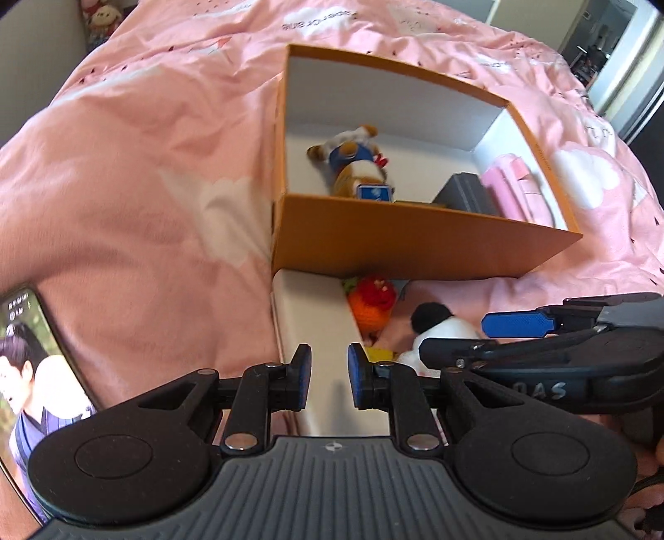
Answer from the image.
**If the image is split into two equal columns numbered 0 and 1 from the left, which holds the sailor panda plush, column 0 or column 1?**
Column 1

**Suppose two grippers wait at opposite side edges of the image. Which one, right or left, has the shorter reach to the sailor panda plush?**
Right

